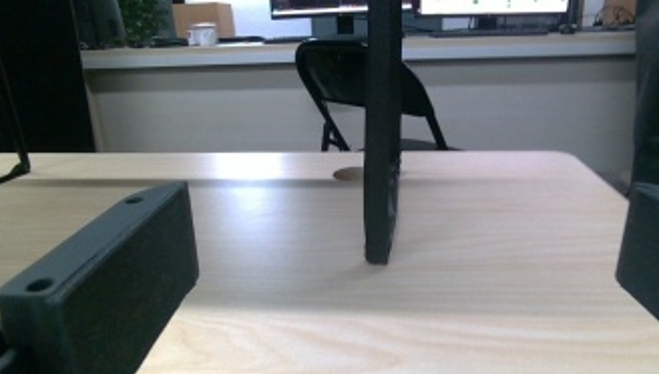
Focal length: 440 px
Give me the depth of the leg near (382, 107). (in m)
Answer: about 0.320m
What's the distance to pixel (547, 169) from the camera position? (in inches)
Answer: about 20.4in
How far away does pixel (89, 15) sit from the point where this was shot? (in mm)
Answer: about 2036mm
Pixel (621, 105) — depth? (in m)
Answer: about 1.442m
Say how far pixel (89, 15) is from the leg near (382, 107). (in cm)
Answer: about 217.5cm
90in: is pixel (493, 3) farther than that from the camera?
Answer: nope
